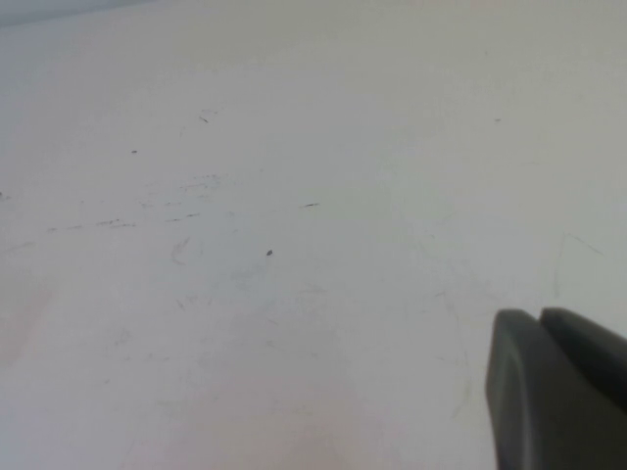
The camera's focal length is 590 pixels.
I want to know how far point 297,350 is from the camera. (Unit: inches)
12.3 in.
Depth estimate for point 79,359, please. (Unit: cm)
33.0 cm.
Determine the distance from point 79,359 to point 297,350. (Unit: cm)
12.2 cm.
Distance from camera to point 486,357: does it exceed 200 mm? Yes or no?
Yes.
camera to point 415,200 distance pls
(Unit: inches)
15.1 in.
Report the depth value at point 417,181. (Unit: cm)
39.7 cm.
